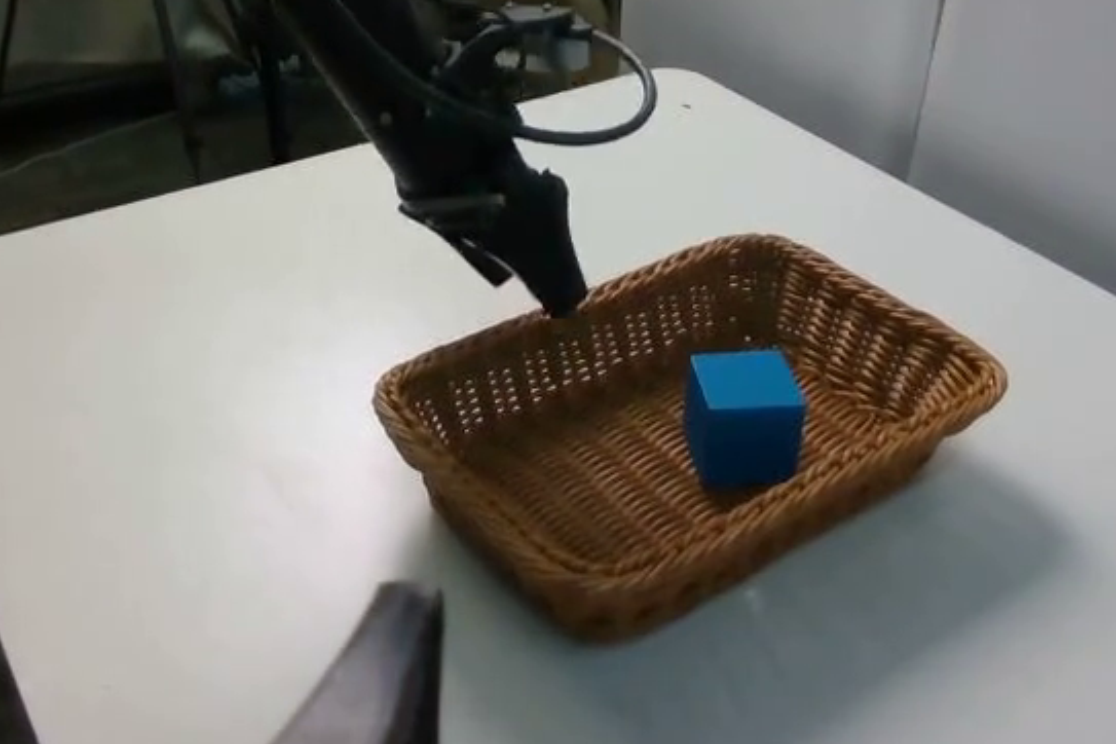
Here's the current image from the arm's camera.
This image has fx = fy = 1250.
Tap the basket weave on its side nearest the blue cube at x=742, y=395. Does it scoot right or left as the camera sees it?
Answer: Left
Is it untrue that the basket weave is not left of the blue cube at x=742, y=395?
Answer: Yes
